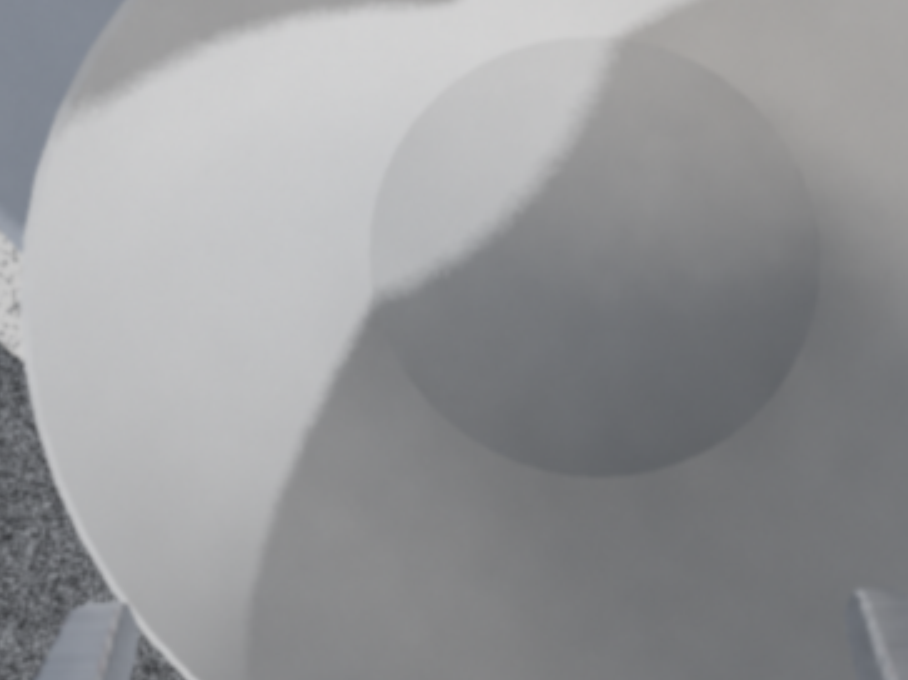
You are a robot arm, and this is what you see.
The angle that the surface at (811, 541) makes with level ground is 63 deg.
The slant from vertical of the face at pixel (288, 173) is 34 deg.
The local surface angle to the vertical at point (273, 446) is 26 deg.
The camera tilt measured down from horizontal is 67 deg.
